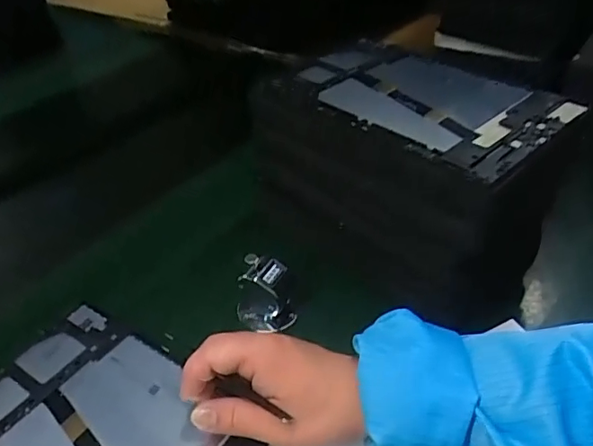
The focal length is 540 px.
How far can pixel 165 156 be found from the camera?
1.153 metres

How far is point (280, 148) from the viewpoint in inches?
19.64

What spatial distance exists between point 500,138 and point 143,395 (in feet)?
1.060

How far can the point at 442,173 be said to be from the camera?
0.367 m

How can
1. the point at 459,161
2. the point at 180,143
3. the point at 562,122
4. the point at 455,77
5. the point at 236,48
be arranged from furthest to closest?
the point at 180,143 → the point at 236,48 → the point at 455,77 → the point at 562,122 → the point at 459,161

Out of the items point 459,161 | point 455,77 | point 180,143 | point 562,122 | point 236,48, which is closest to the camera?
point 459,161

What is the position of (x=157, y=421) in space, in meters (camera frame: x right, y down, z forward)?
(-0.099, 0.141, 0.382)

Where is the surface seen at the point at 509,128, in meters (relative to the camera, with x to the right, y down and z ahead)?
(0.160, -0.071, 0.401)

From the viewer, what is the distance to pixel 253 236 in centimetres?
55.7

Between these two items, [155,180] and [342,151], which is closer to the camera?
[342,151]

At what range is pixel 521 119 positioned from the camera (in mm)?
409

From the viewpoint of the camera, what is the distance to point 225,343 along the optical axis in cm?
34.0

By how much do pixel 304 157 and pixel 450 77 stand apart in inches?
5.90

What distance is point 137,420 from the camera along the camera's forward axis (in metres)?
0.380

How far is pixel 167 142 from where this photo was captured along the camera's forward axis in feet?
3.686

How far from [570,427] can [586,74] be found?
0.436 m

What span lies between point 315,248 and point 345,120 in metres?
0.139

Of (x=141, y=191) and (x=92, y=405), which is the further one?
(x=141, y=191)

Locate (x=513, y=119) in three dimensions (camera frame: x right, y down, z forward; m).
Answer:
(0.167, -0.080, 0.411)

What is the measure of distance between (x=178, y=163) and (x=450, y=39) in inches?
25.48

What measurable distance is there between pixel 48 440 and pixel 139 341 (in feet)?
0.310

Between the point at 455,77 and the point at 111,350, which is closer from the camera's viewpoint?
the point at 111,350
